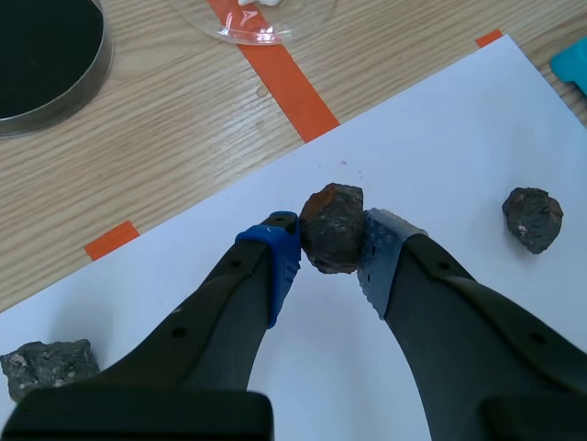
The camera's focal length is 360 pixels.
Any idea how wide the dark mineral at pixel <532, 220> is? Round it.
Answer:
1 in.
